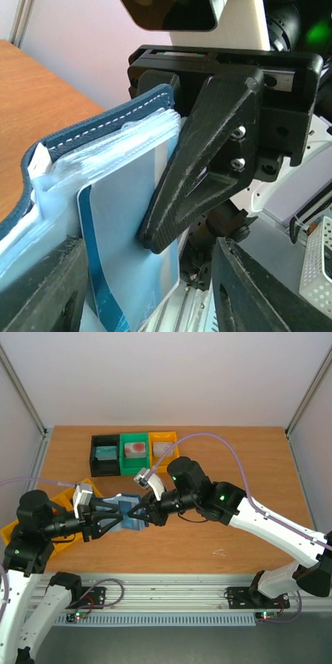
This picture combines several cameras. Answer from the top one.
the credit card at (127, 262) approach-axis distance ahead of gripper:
1cm
